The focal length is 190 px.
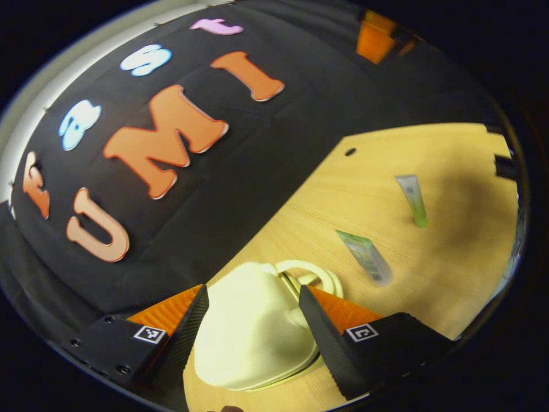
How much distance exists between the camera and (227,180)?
0.677 metres

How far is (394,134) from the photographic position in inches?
21.89

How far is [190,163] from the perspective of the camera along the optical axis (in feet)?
1.959

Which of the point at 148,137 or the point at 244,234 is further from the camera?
the point at 244,234

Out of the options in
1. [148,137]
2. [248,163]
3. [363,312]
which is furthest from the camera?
[248,163]

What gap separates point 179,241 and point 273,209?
42.3 centimetres

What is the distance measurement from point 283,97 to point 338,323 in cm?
75.0

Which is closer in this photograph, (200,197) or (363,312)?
(363,312)

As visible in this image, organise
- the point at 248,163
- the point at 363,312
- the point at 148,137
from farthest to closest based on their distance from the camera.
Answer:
the point at 248,163
the point at 148,137
the point at 363,312

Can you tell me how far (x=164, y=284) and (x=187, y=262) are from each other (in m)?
0.180

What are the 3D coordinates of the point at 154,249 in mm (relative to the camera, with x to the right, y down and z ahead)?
(-488, 205, 612)

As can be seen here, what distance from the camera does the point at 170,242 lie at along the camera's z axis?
0.640 m

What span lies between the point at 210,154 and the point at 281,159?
11.16 inches

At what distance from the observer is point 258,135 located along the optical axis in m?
0.665

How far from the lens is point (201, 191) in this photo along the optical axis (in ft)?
2.118

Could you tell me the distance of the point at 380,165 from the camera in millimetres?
514

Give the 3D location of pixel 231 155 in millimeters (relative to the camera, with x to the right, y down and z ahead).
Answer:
(-158, -219, 656)

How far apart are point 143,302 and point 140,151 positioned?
2.628 feet

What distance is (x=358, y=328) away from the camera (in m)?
0.064

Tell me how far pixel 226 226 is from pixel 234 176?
0.766 feet

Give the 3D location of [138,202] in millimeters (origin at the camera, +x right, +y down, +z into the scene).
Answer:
(-500, -16, 543)

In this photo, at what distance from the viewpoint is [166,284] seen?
667 mm
